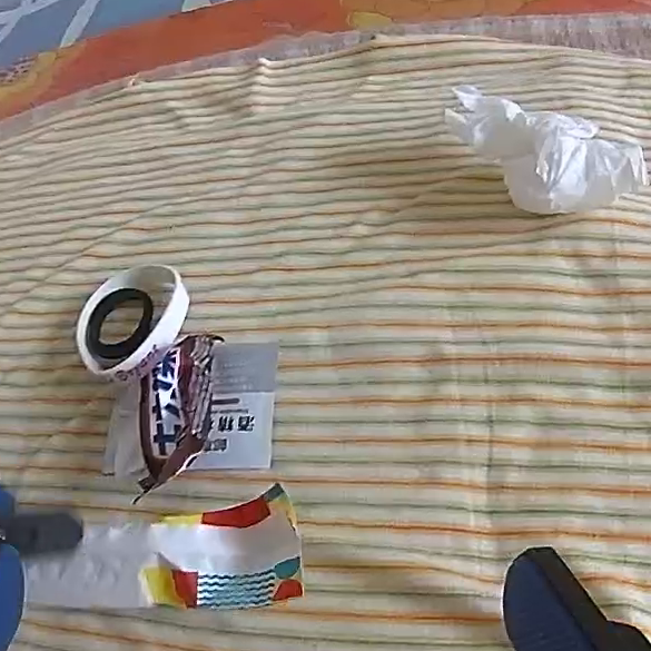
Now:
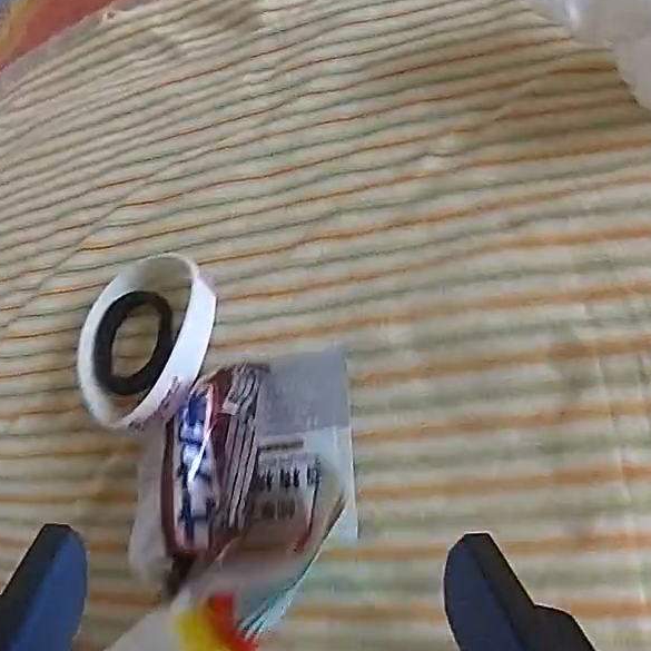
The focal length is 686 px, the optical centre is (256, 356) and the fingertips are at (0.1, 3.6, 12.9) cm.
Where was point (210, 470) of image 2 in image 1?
[177, 406]
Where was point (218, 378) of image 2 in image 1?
[185, 342]
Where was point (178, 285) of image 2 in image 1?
[162, 289]
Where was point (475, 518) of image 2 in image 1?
[356, 461]
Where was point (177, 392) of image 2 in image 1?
[155, 354]
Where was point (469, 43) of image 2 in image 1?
[402, 151]
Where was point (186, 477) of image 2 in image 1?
[159, 411]
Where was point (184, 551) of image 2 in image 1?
[157, 460]
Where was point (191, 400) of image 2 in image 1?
[165, 357]
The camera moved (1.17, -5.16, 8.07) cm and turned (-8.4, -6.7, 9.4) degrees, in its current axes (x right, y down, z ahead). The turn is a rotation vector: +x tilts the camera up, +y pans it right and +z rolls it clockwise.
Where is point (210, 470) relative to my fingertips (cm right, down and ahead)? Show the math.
Match in image 1: (177, 406)
Lens distortion: small
With the camera's turn undone = (177, 406) rotated by (8.4, 6.7, -9.4) degrees = (258, 311)
Disparity in y = 311 − 470 = -159 px
Pixels from centre = 311 − 356 = -45 px
Depth = (focal length × move down − pixels from centre × move ahead) / disparity = (686 × (-5.16) − (-45) × 8.07) / (-159) = (-3539.76 − (-363.15)) / (-159) = -3176.61 / (-159) = 20.0 cm
Right of the camera = (x − centre x) × depth / focal length = (210 − 256) × 20.0 / 686 = -1.3 cm
Down from the camera = (y − centre y) × depth / focal length = (470 − 356) × 20.0 / 686 = 3.3 cm
From the fingertips = (right, down, depth) − fingertips = (-1.3, 3.3, 20.0) − (0.1, 3.6, 12.9) = (-1.4, -0.3, 7.1) cm
Is that point where the fingertips would close? no
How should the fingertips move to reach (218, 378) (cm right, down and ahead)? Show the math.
Match in image 1: (185, 342)
Lens distortion: small
With the camera's turn undone = (185, 342) rotated by (8.4, 6.7, -9.4) degrees = (255, 246)
Disparity in y = 246 − 378 = -132 px
Pixels from centre = 246 − 356 = -110 px
Depth = (focal length × move down − pixels from centre × move ahead) / disparity = (686 × (-5.16) − (-110) × 8.07) / (-132) = (-3539.76 − (-887.7)) / (-132) = -2652.06 / (-132) = 20.1 cm
Right of the camera = (x − centre x) × depth / focal length = (218 − 256) × 20.1 / 686 = -1.1 cm
Down from the camera = (y − centre y) × depth / focal length = (378 − 356) × 20.1 / 686 = 0.6 cm
From the fingertips = (right, down, depth) − fingertips = (-1.1, 0.6, 20.1) − (0.1, 3.6, 12.9) = (-1.2, -3.0, 7.2) cm
Is that point where the fingertips would close? no
